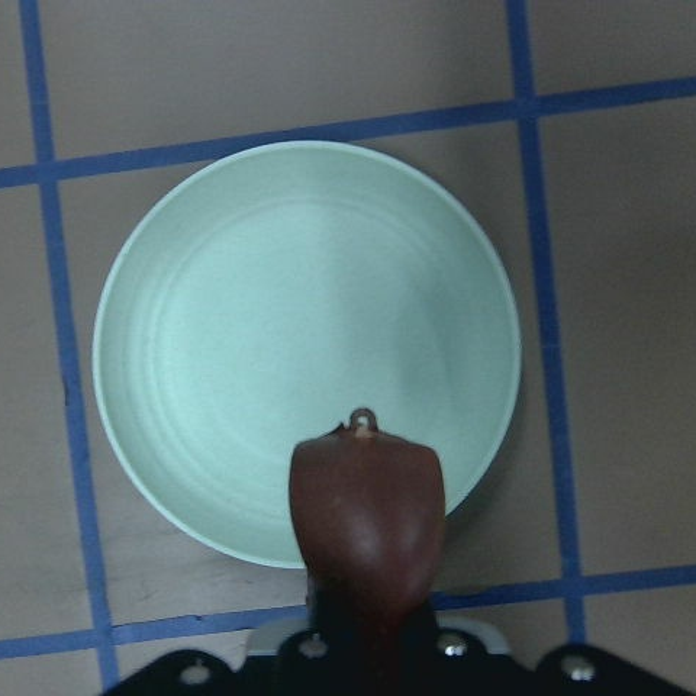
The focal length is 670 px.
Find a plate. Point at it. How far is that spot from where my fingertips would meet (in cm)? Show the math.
Where the fingertips would meet: at (361, 591), depth: about 16.0 cm
Plate: at (308, 283), depth: about 33.6 cm
Ahead = object depth - fingertip depth = 33.6 - 16.0 = 17.6 cm
Right of the fingertips: about -1.4 cm
Down from the fingertips: about -9.0 cm
Distance = sqrt(ahead^2 + right^2 + down^2) = sqrt(17.6^2 + (-1.4)^2 + (-9.0)^2) = 19.8 cm
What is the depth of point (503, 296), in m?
0.313
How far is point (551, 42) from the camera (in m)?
0.329
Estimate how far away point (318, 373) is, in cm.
33.8
